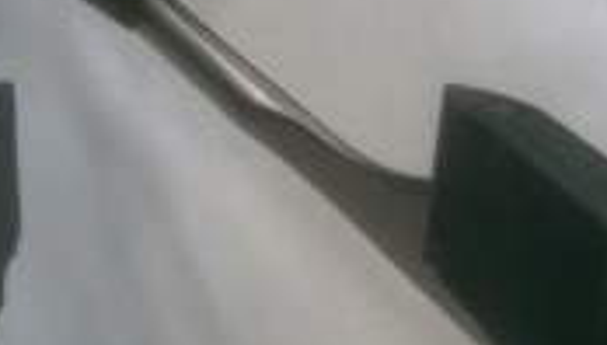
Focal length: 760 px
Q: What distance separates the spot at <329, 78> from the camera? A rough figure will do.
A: about 21 centimeters
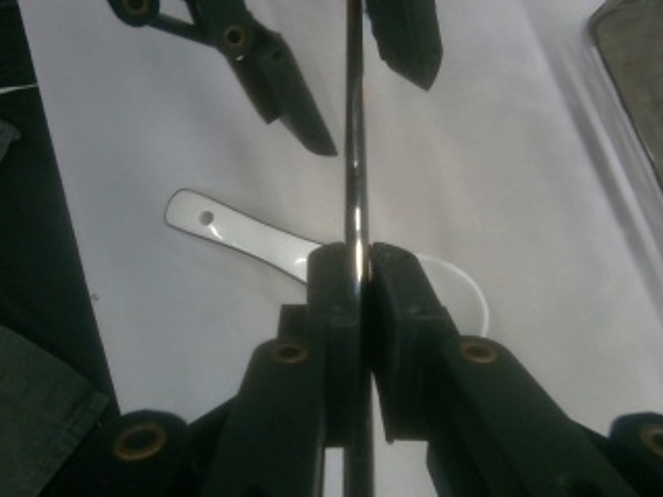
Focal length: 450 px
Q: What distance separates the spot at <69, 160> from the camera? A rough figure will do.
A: about 19 centimeters
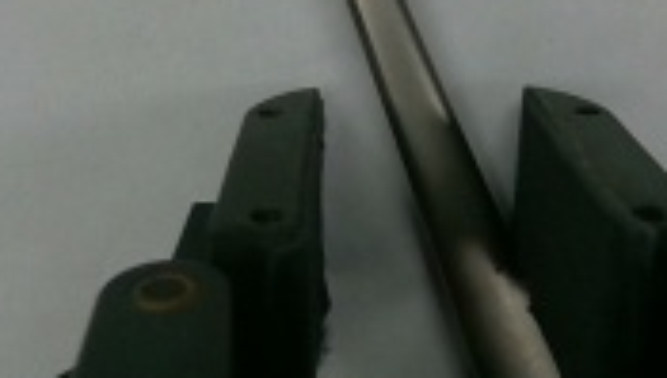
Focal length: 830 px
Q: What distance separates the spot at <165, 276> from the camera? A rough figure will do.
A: about 7 centimeters
